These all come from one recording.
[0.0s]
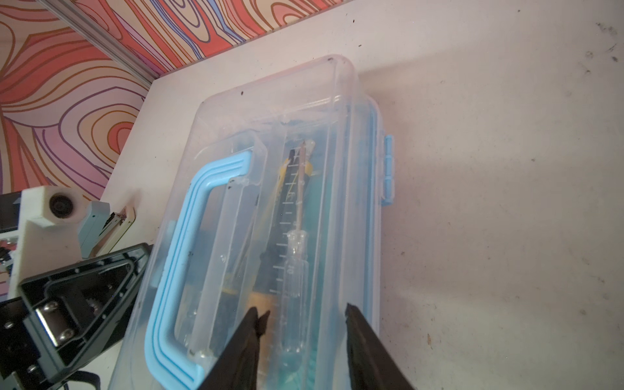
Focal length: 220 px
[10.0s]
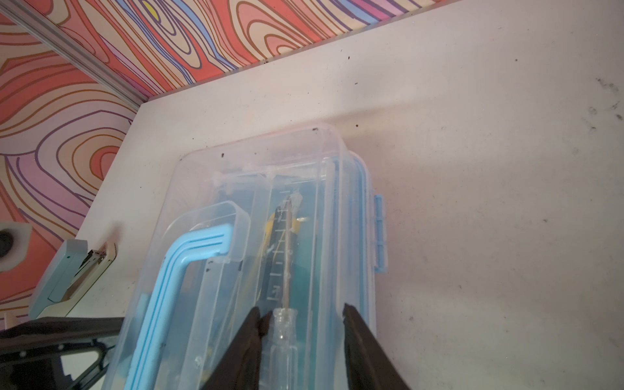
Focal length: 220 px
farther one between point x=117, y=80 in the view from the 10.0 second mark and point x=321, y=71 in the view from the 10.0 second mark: Point x=117, y=80 in the view from the 10.0 second mark
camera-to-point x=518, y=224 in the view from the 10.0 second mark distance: 6.7 in
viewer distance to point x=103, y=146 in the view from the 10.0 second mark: 22.8 in
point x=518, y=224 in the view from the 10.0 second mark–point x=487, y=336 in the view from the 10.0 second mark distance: 3.3 in
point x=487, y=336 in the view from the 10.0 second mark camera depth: 6.1 in
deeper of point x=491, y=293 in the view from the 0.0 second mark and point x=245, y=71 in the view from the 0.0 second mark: Point x=245, y=71 in the view from the 0.0 second mark
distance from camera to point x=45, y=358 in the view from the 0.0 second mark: 5.6 in
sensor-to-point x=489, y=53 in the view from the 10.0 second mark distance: 9.1 in
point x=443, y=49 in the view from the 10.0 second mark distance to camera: 10.2 in
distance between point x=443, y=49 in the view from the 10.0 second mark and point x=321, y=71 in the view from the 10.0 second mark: 6.2 in
